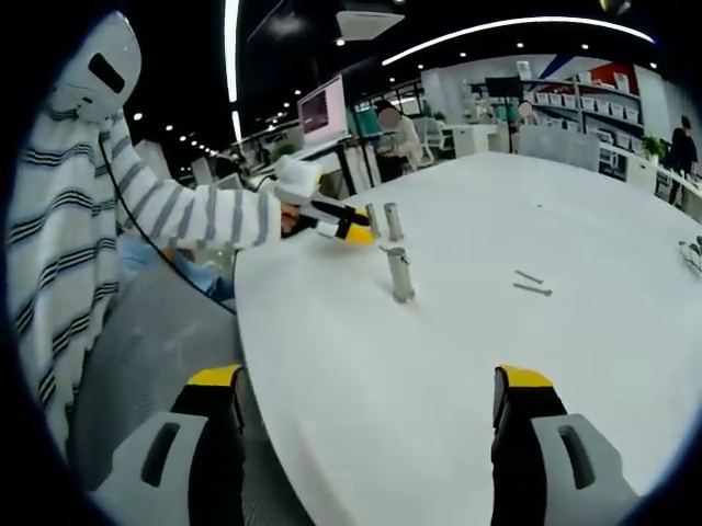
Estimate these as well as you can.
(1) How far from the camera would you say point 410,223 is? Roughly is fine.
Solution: 0.44 m
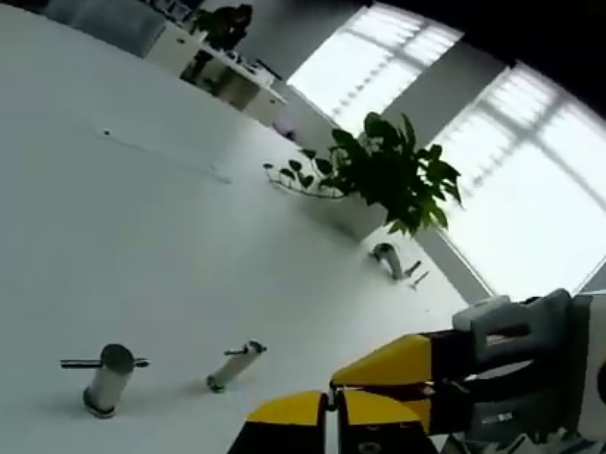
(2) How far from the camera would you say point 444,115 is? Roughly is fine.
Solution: 2.45 m
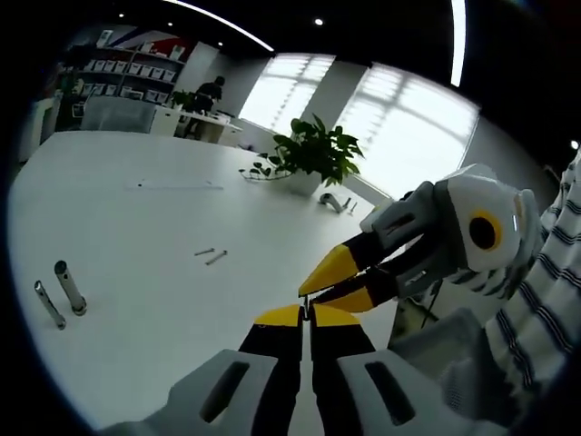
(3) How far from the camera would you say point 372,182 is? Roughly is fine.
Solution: 2.31 m
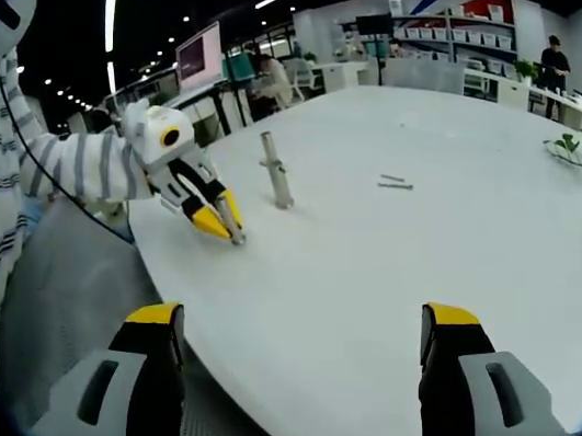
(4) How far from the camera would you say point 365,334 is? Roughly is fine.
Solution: 0.16 m
